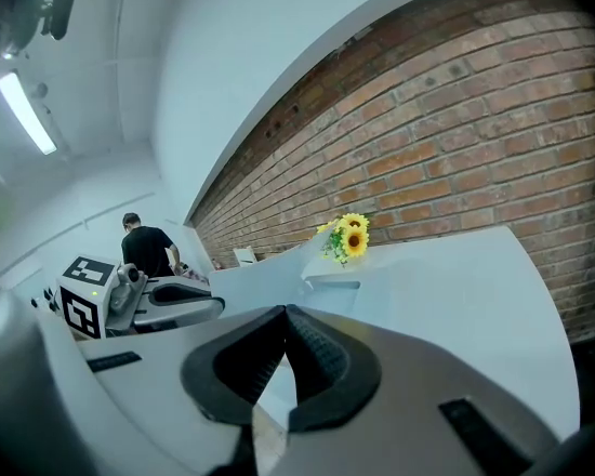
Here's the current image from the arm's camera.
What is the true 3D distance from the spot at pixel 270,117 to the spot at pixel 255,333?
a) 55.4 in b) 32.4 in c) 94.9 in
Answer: b
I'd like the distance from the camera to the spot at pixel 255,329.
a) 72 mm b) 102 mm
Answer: a
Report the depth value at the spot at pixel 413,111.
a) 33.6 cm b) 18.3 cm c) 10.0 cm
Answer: a
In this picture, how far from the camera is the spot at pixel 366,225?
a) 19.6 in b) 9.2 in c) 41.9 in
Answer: a
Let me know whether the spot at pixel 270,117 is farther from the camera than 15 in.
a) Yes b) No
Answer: a
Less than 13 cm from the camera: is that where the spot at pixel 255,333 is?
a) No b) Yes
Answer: b
